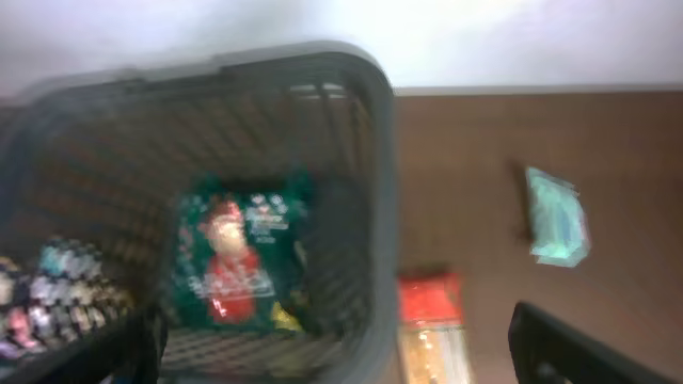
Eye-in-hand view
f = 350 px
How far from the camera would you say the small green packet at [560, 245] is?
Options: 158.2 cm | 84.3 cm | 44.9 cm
44.9 cm
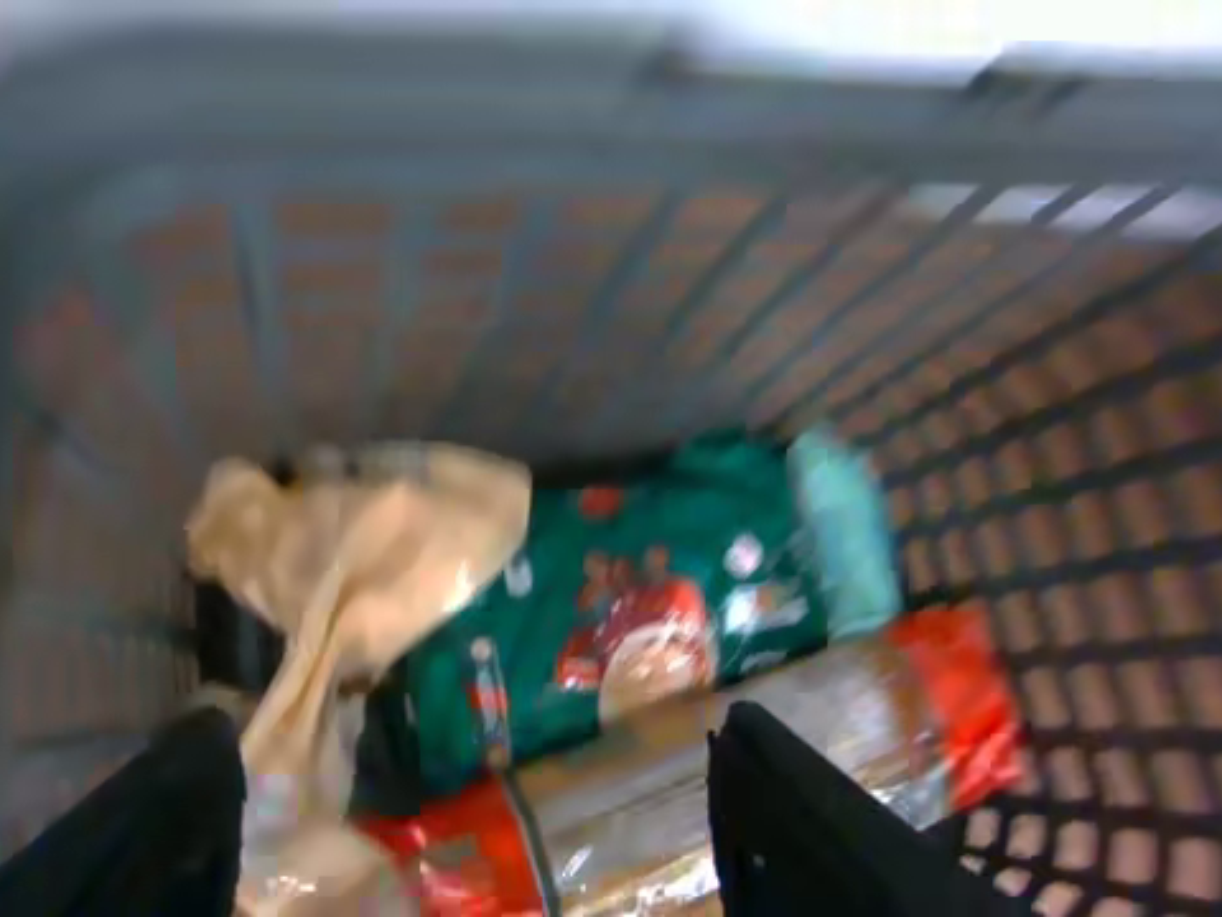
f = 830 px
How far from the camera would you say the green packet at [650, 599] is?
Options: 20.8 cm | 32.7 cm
32.7 cm
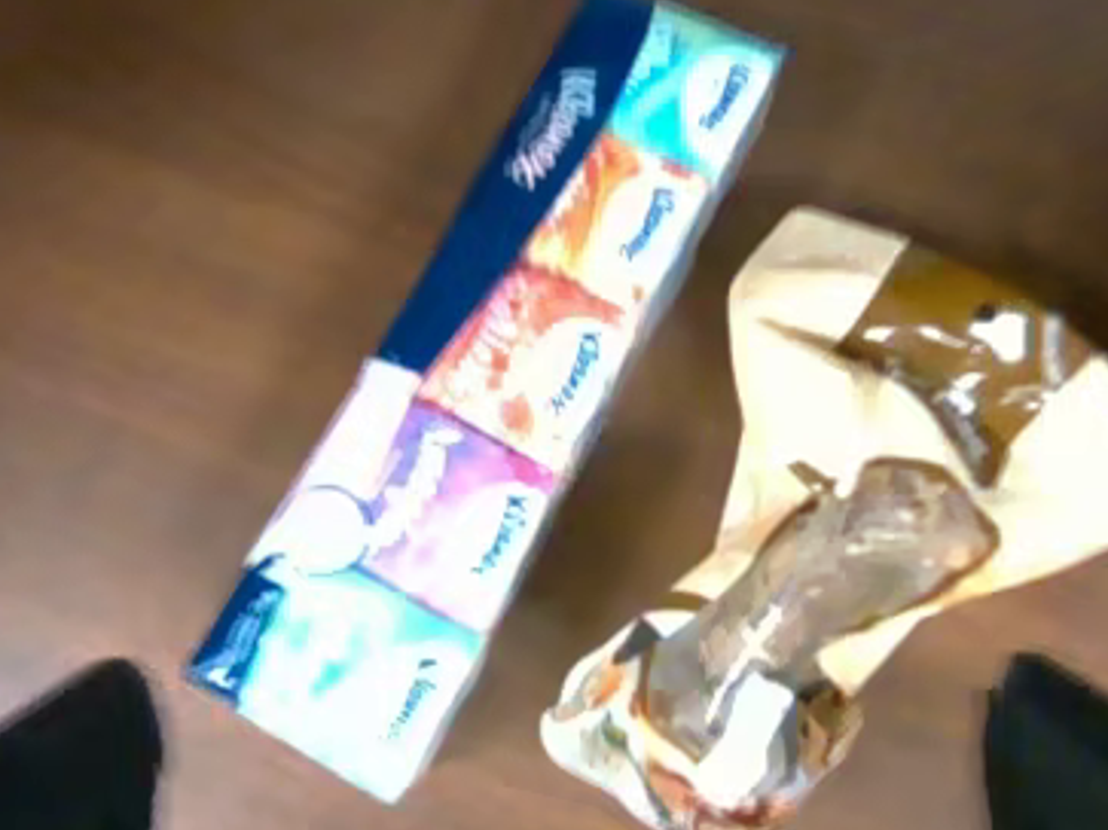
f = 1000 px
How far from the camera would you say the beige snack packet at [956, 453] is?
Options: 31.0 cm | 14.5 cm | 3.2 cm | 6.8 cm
31.0 cm
